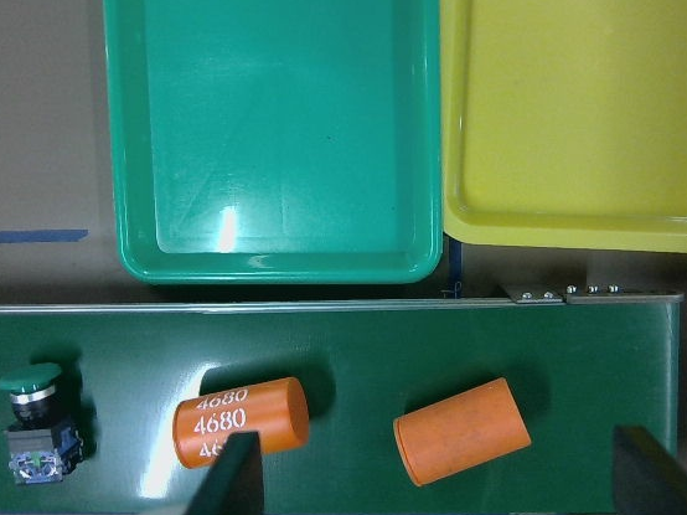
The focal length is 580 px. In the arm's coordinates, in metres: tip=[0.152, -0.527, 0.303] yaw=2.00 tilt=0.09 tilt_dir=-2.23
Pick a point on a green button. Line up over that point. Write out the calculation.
Green button: pixel (31, 379)
Spot straight below the gripper: (424, 307)
Error right in the image ≈ -0.275 m
Error up in the image ≈ -0.043 m
Image right, in the arm's axes = (cos(yaw), sin(yaw)) = (cos(2.00), sin(2.00)) = (-0.416, 0.909)
Image up, in the arm's axes = (-sin(yaw), cos(yaw)) = (-0.909, -0.416)
Move = error right × image right + error up × image up = -0.275 × (-0.416, 0.909) + (-0.043) × (-0.909, -0.416) = (0.153, -0.232) m
Target = tip + move = (0.152, -0.527) + (0.153, -0.232) = (0.305, -0.759) m
Distance to move = √(0.153² + (-0.232)²) = 0.278 m
Already lined up (within 0.02 m)? 0.278 ≥ 0.02, so no
